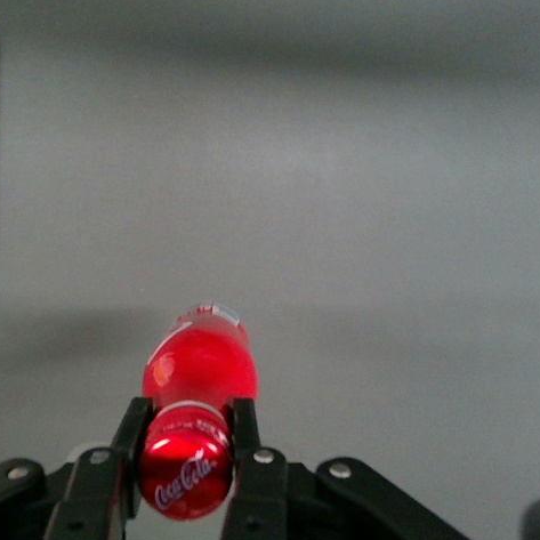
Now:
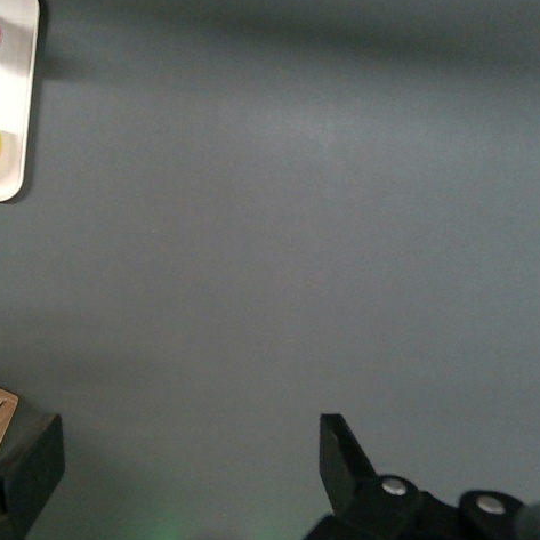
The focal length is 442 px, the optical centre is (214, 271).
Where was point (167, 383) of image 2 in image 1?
hidden
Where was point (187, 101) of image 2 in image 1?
[169, 139]
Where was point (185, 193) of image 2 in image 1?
[175, 244]
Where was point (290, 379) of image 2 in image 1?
[306, 434]
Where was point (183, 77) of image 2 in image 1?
[162, 112]
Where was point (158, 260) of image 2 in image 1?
[150, 322]
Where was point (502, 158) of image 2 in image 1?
[513, 176]
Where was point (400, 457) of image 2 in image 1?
[427, 501]
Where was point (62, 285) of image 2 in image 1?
[41, 361]
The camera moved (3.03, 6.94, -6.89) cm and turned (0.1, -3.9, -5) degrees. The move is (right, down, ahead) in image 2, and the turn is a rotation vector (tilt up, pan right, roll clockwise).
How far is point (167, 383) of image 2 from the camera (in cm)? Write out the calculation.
In image 1: hidden, so can't triangulate
Depth ≈ 61.9 cm
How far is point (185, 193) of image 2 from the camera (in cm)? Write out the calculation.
In image 1: (175, 244)
Lens distortion: small
With the camera's turn undone = (175, 244) rotated by (-0.1, 3.9, 5) degrees = (208, 243)
Shift in y = 243 − 193 = 50 px
Pixels from centre = 243 − 271 = -28 px
Depth = (focal length × move down − pixels from centre × move ahead) / shift = (442 × 6.94 − (-28) × (-6.89)) / 50 = (3067.48 − 192.92) / 50 = 2874.56 / 50 = 57.5 cm
